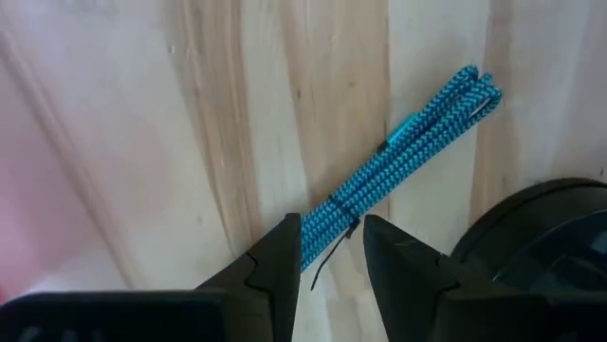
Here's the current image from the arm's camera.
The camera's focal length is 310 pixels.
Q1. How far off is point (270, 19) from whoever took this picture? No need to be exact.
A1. Depth: 5 in.

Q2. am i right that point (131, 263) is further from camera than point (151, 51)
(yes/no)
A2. Yes

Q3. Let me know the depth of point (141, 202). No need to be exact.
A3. Its depth is about 5 in.

